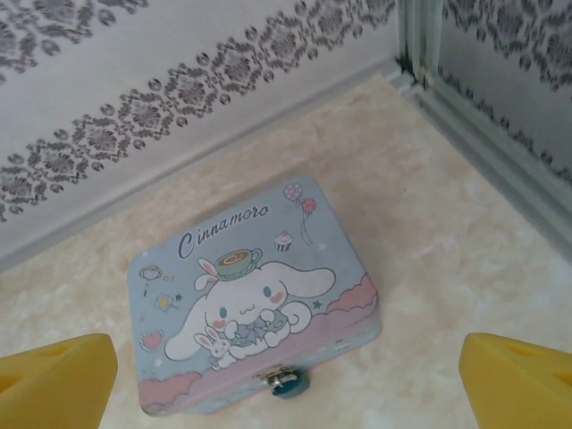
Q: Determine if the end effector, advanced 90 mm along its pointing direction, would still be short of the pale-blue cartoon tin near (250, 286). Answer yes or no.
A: yes
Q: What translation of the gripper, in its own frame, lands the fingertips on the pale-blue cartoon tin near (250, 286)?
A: 1.0 in left, 3.2 in down, 5.4 in forward
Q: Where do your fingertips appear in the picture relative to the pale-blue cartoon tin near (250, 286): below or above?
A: below
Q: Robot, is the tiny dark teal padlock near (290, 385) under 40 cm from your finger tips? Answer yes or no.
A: yes
